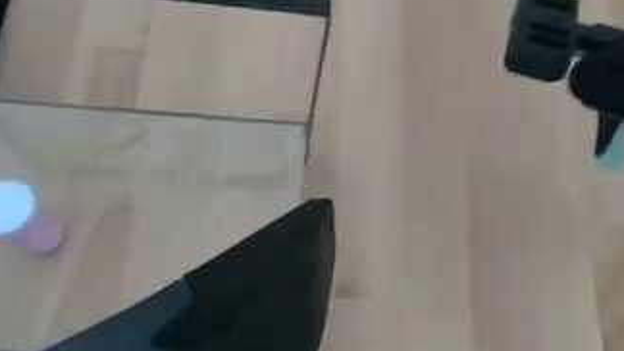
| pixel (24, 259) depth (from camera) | 37.9cm |
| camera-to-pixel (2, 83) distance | 46.3cm |
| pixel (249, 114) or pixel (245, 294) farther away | pixel (249, 114) |
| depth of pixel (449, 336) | 41.9cm |
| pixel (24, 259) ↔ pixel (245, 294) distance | 33.6cm |
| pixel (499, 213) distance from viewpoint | 44.7cm |
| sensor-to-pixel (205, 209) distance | 39.3cm |
